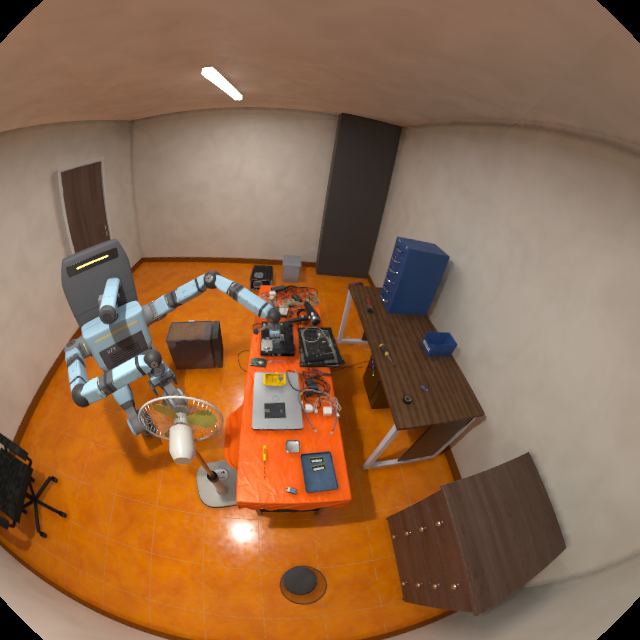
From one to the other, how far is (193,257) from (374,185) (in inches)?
126.53

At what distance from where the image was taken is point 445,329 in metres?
2.145

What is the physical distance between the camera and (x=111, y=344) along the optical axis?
1.044 metres

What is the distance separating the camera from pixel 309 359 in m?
1.583

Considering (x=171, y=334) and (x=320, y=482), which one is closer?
(x=320, y=482)

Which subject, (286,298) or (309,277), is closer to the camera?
(286,298)

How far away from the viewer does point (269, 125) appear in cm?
286.6

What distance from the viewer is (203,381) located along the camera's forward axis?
2.207m

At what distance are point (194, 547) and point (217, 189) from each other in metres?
4.279

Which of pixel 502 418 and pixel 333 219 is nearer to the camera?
pixel 502 418

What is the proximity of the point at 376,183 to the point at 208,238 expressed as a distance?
2823mm

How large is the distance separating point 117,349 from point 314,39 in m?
1.921

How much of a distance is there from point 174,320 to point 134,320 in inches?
73.53

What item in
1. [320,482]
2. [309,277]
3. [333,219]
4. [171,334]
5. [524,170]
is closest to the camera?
[320,482]

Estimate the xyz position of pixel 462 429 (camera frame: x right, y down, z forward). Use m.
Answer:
(1.044, 0.803, 1.548)

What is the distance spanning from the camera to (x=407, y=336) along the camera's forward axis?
1.967 metres

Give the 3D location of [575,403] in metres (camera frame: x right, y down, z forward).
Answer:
(1.355, 0.443, 0.809)

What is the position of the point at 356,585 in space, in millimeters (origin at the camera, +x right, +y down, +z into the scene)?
(239, 1740, 1005)

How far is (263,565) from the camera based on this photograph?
1.071 metres

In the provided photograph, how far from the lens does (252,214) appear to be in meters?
3.704

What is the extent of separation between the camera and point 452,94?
1040 mm

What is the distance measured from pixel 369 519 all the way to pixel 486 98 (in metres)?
2.898

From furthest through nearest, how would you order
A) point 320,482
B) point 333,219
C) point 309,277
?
point 309,277 > point 333,219 > point 320,482
